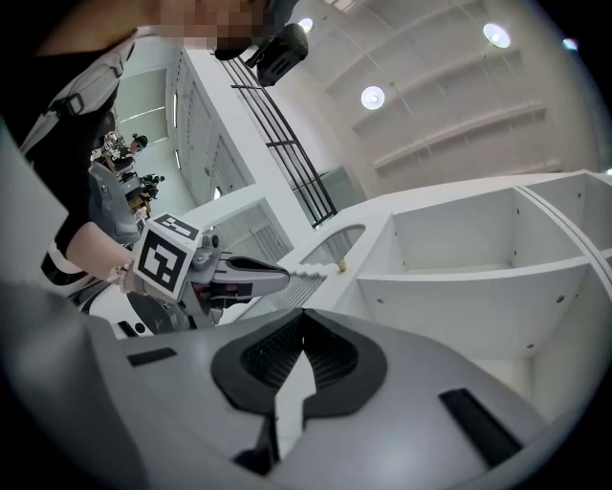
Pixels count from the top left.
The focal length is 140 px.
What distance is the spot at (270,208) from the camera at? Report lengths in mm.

1825 mm

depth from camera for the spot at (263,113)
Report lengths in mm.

2119 mm

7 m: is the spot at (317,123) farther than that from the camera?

no

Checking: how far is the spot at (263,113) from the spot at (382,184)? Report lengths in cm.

384.7 cm

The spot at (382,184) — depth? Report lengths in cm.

413.3 cm

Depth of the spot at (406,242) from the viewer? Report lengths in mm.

460 mm

